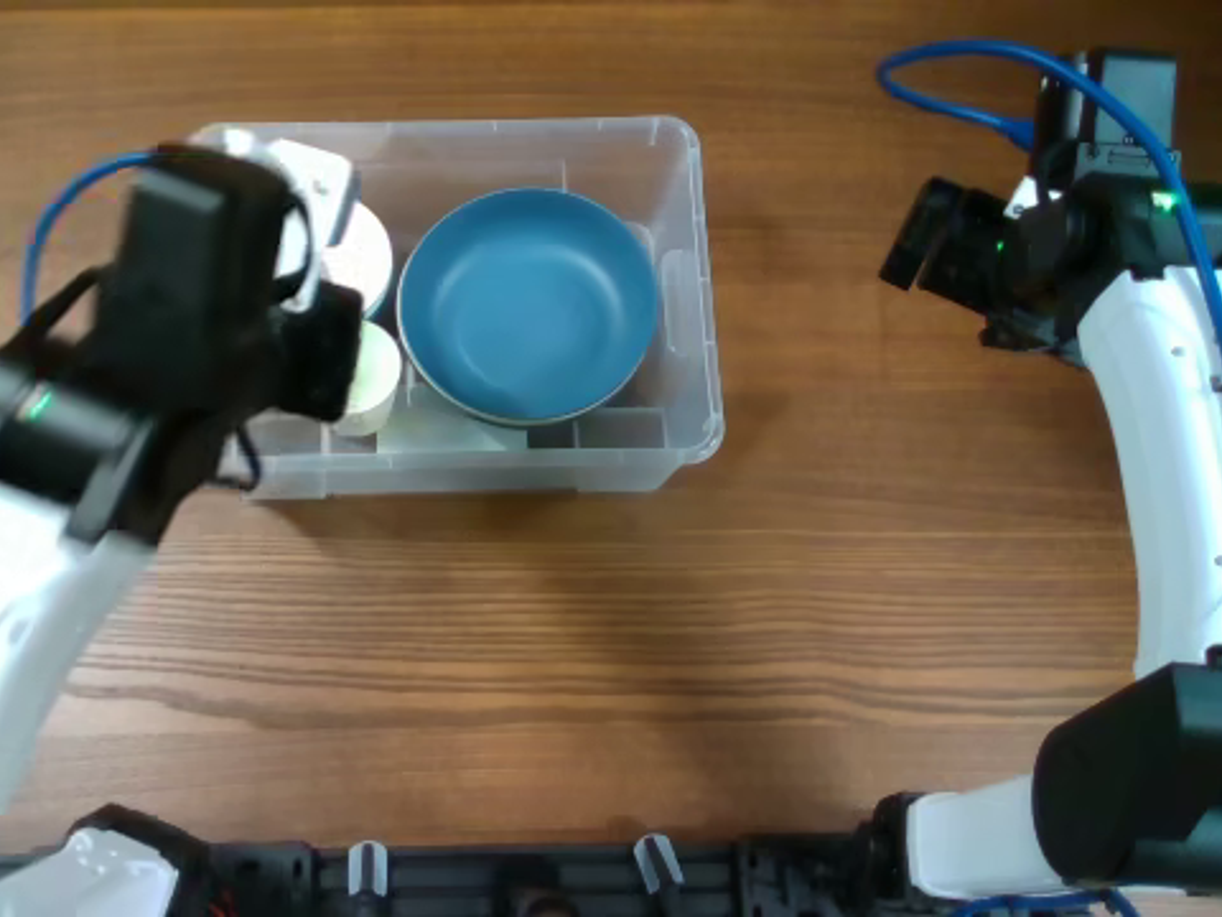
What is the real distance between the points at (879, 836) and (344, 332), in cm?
44.8
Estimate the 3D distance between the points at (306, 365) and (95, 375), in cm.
15.9
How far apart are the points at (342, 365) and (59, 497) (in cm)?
19.5
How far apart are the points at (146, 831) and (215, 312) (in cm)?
38.1
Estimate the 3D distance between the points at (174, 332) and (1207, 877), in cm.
45.1
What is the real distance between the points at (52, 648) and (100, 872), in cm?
27.8
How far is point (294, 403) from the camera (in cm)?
58.0
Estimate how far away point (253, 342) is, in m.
0.51
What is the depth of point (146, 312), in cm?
44.3
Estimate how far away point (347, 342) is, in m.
0.56
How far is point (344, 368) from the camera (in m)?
0.57
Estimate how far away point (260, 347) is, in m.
0.52
